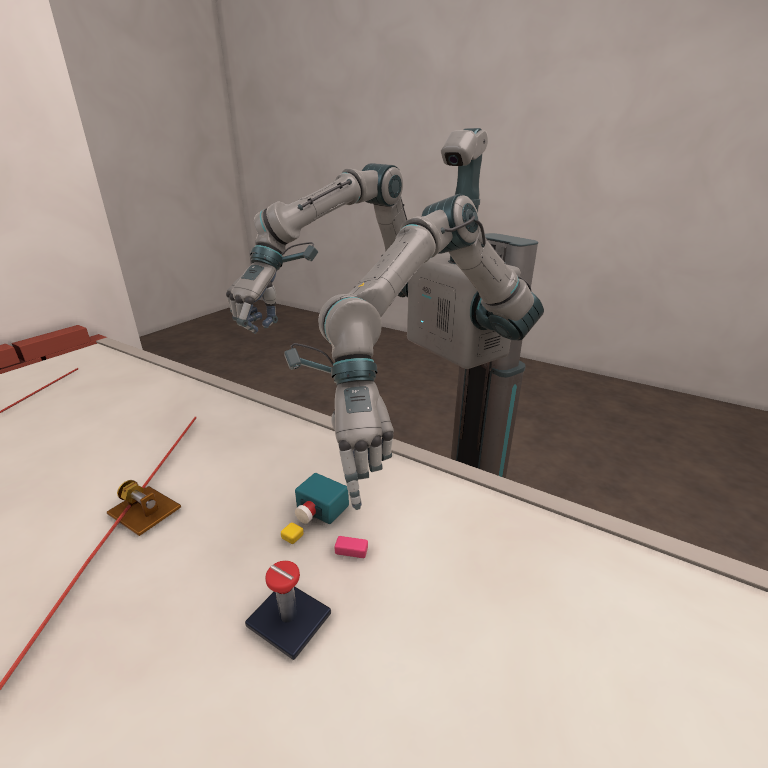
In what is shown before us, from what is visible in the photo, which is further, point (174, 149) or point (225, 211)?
point (225, 211)

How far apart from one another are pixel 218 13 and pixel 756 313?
4344 mm

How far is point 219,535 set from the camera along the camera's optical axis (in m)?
0.760

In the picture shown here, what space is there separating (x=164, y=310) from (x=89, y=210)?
229.4 centimetres

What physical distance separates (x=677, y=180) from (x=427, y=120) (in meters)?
1.569

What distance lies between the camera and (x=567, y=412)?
2.577 meters

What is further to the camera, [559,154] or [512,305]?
[559,154]

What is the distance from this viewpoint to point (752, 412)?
258.7 cm

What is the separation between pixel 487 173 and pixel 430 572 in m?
2.839

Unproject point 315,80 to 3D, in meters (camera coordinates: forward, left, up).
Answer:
(3.281, 0.508, 2.253)

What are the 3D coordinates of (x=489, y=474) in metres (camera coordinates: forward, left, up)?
(0.895, -0.214, -0.183)

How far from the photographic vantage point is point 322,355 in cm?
329.0

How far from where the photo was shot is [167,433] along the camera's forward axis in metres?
1.035

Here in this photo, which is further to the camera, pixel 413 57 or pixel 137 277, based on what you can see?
pixel 137 277

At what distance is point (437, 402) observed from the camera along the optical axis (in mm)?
2675

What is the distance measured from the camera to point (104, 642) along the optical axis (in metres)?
0.593

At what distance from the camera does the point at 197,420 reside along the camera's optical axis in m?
1.086

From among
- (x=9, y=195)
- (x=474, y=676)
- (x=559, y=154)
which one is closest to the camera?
(x=474, y=676)

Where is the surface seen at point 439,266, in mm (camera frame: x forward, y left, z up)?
(1111, -140, 295)

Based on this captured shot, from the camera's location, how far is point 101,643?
1.941 ft

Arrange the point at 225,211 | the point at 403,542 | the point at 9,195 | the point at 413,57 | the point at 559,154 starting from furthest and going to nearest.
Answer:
the point at 225,211, the point at 413,57, the point at 559,154, the point at 9,195, the point at 403,542

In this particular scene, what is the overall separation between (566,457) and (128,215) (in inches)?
135.17

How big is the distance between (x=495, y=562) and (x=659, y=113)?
8.813ft
